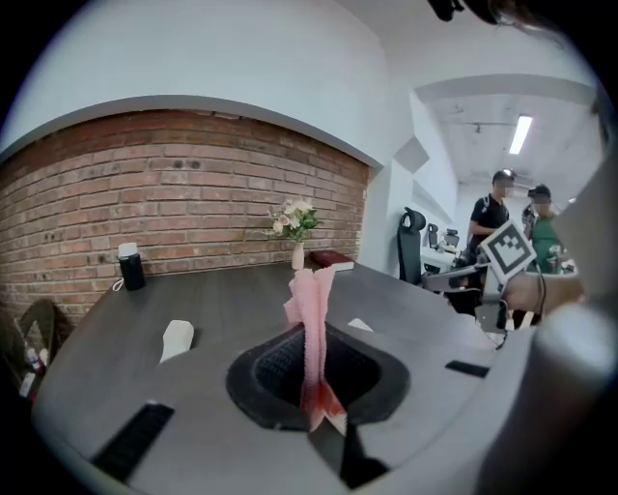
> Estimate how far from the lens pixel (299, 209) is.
0.528 metres
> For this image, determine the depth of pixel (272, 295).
0.449 metres
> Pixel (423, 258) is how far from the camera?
1.236 metres
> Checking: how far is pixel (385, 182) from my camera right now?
0.884 metres
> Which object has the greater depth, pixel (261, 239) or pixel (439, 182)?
pixel (439, 182)
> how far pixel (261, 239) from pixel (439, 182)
2.709 metres
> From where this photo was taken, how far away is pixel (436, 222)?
2.430 metres
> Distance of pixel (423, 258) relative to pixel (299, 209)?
1.375 metres
